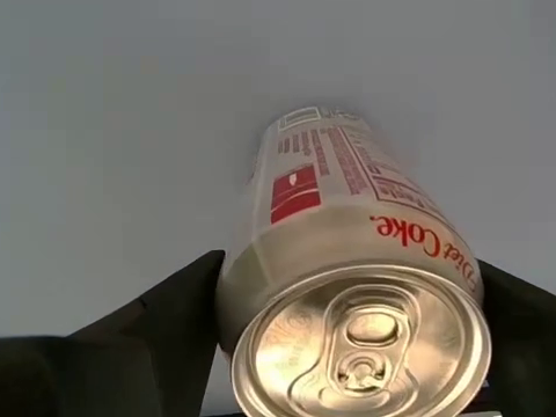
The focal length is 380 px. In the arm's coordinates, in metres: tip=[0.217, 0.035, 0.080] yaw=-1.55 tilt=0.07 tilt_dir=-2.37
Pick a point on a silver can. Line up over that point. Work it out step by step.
Silver can: pixel (355, 335)
Going straight down, the gripper lands at: (347, 274)
Offset right in the picture ~ -0.003 m
Offset up in the picture ~ 0.007 m (measured parallel to the ground, though from here the point appears below the landing spot)
Picture right, in the arm's axes = (cos(yaw), sin(yaw)) = (cos(-1.55), sin(-1.55)) = (0.021, -1.000)
Picture up, in the arm's axes = (-sin(yaw), cos(yaw)) = (1.000, 0.021)
Move = offset right * picture right + offset up * picture up = -0.003 * (0.021, -1.000) + 0.007 * (1.000, 0.021) = (0.007, 0.003) m
Goal = tip + move = (0.217, 0.035) + (0.007, 0.003) = (0.224, 0.038) m
Distance to move = sqrt(0.007**2 + 0.003**2) = 0.008 m
Already lined up (within 0.02 m)? 0.008 < 0.02, so yes
